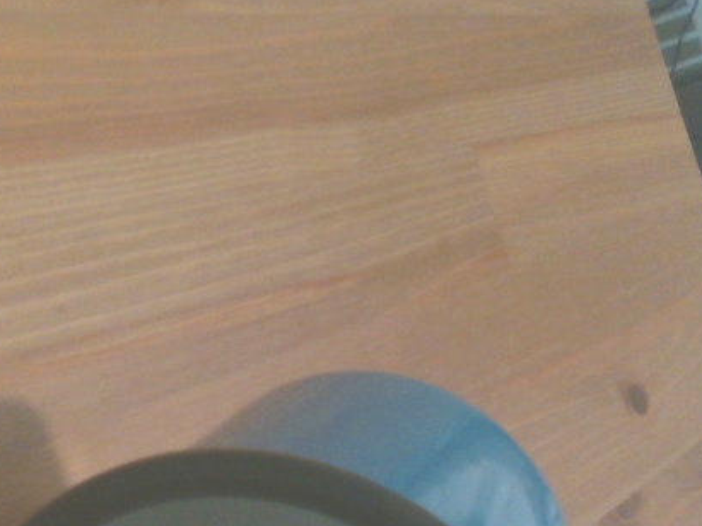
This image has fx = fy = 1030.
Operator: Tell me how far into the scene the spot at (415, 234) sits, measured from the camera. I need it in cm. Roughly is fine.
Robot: 32 centimetres
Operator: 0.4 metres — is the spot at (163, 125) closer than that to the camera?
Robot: yes
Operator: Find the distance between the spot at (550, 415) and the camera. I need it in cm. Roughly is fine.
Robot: 35 centimetres
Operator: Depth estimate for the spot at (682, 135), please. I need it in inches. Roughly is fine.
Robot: 19 inches
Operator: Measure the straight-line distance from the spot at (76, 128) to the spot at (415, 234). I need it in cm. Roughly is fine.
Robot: 12 centimetres
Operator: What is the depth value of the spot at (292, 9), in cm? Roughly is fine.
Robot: 30 centimetres
